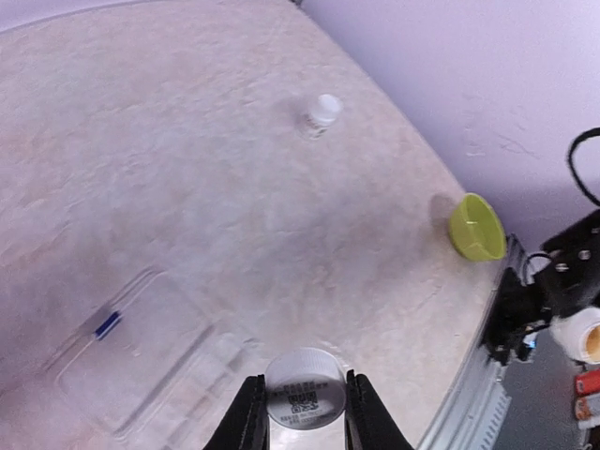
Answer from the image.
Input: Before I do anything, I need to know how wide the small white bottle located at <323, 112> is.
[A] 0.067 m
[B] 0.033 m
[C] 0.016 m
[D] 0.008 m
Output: [B] 0.033 m
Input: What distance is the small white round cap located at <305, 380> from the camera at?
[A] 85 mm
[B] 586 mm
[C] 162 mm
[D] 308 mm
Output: [A] 85 mm
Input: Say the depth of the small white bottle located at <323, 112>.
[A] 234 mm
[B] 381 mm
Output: [B] 381 mm
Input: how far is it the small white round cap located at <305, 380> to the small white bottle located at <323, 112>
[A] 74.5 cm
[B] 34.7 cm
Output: [B] 34.7 cm
